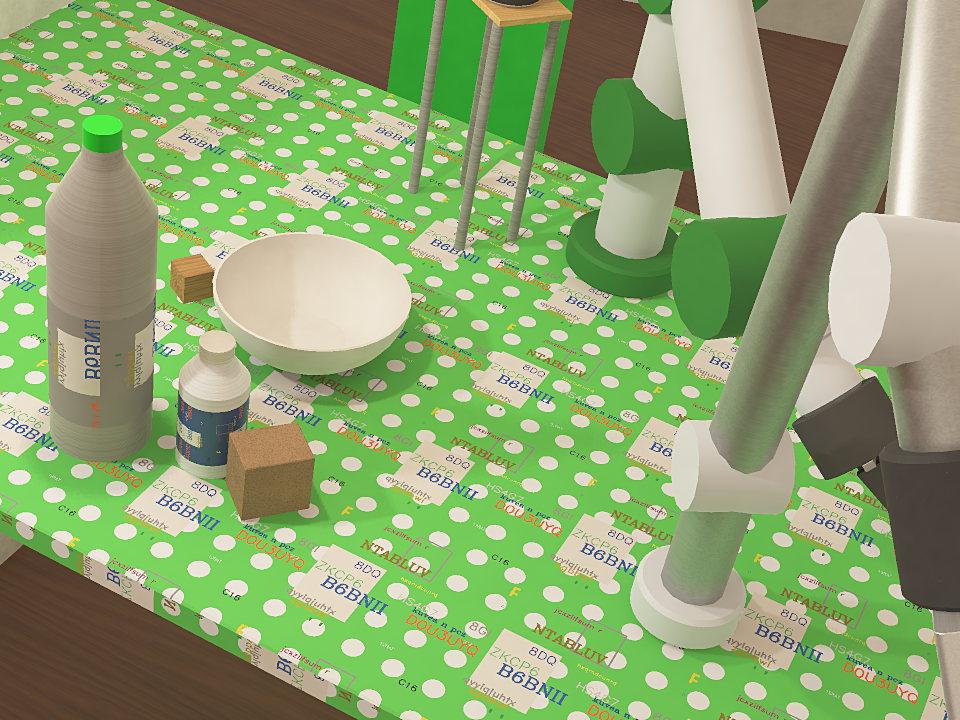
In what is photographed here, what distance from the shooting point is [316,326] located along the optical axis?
1.55m

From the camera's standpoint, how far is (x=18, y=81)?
1827 millimetres

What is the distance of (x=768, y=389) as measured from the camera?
3.729 ft

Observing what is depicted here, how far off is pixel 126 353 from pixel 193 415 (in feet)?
0.25

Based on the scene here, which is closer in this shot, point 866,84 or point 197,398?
point 866,84

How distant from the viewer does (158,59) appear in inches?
75.44

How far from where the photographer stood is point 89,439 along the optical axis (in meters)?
1.34

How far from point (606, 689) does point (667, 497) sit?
243 mm

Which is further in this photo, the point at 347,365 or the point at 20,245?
the point at 20,245

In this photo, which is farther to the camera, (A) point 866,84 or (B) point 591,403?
(B) point 591,403

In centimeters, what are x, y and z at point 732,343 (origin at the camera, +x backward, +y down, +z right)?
(-164.0, -1.7, 26.3)

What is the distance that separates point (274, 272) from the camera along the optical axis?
5.130 feet

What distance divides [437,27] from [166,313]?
1.355 ft

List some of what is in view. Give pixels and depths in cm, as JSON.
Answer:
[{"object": "box", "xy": [269, 471], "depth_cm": 130.7}]

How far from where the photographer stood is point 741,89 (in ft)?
4.45

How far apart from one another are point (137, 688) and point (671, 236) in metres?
1.07

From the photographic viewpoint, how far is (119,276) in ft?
4.08

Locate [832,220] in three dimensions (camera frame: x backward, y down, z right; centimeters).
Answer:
(-103.4, -9.2, 23.2)
